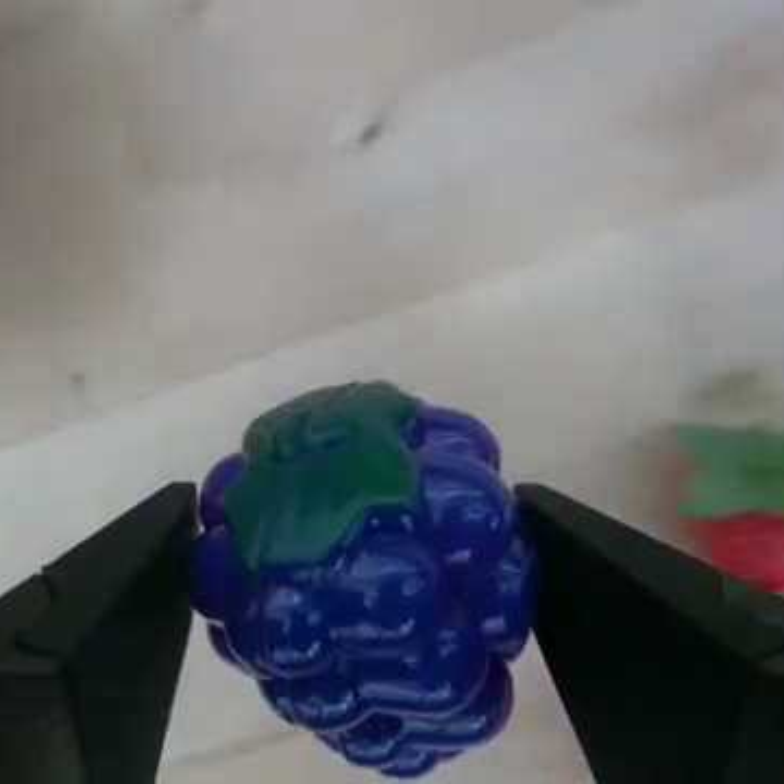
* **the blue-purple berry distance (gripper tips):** 3 centimetres
